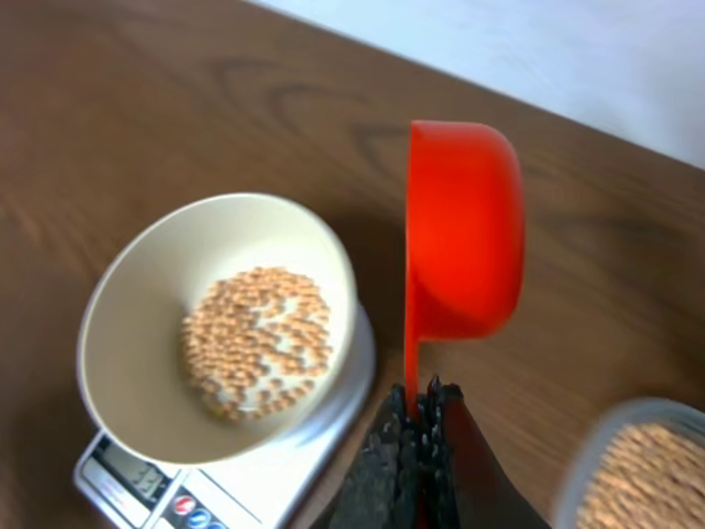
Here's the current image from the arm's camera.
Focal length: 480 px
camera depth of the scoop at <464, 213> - 10.4 centimetres
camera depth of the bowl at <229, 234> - 33.6 centimetres
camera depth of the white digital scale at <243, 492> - 31.3 centimetres
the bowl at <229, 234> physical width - 16.8 centimetres
